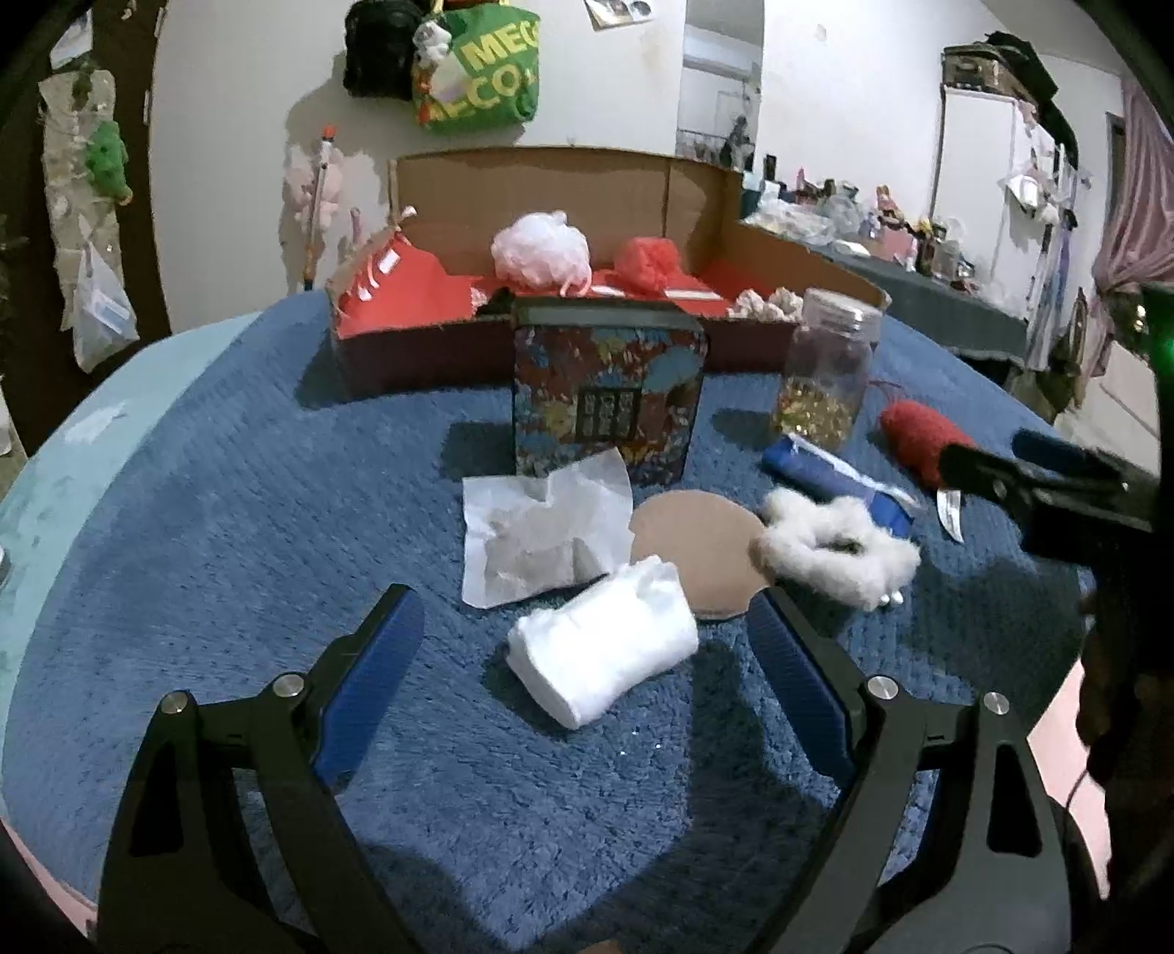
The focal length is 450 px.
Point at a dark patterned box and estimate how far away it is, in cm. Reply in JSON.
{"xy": [605, 372], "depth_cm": 14.9}
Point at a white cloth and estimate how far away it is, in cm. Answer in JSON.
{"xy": [577, 657], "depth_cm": 9.8}
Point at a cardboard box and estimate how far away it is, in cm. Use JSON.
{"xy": [467, 197], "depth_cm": 37.8}
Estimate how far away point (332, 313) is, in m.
0.190
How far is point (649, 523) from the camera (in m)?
0.149
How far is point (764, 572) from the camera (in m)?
0.133
